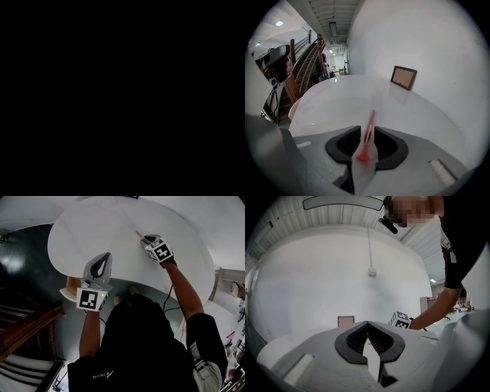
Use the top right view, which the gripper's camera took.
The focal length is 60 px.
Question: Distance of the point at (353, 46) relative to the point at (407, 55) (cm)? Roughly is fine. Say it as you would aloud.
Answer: One hundred eighty-three centimetres

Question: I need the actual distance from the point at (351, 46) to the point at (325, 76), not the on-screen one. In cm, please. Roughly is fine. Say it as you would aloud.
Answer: One hundred seventy-six centimetres

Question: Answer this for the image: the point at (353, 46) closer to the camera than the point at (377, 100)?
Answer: No

